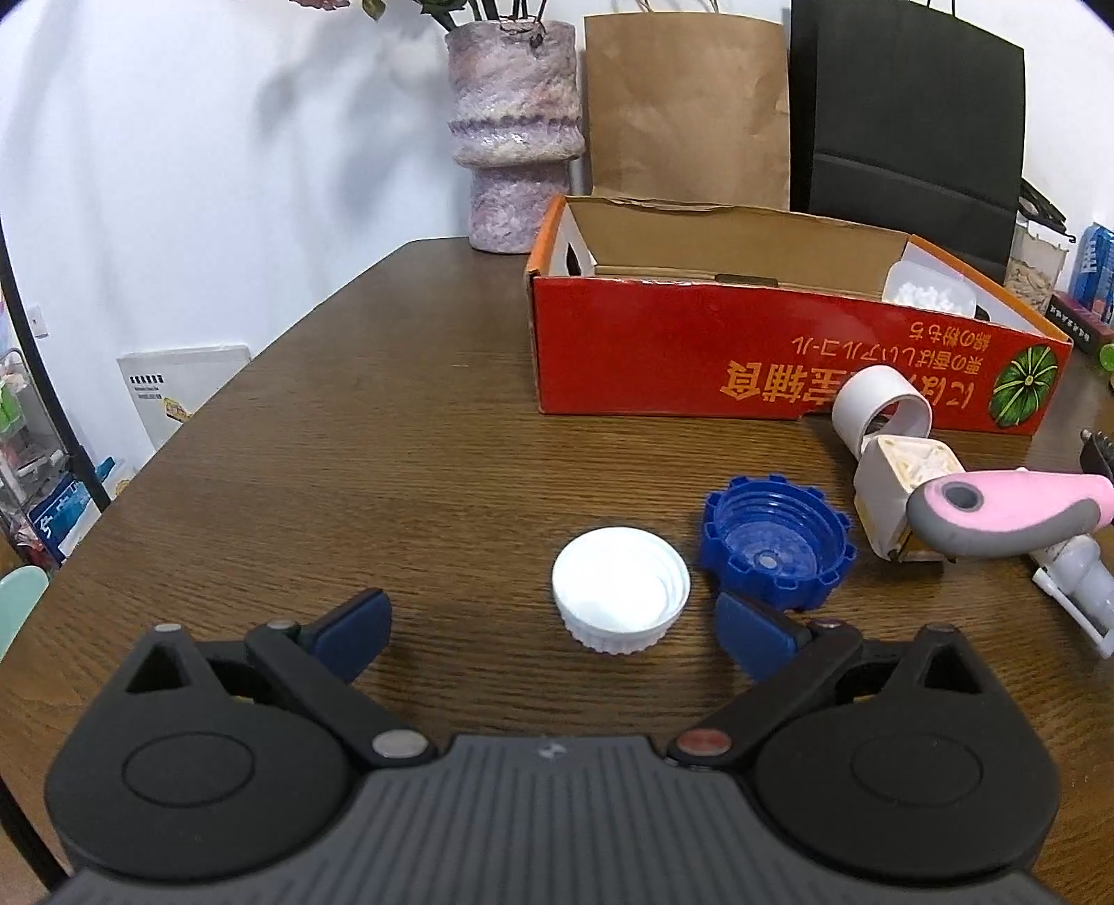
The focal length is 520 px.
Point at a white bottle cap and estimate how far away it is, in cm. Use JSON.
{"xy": [620, 599], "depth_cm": 14.8}
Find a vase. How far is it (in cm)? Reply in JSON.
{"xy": [516, 133], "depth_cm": 40.1}
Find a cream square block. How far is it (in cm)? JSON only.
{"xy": [899, 488], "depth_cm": 15.9}
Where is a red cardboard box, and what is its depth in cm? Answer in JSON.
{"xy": [766, 370], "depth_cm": 22.6}
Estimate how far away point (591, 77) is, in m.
0.426
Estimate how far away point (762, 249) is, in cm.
39.8
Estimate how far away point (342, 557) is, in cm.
18.5
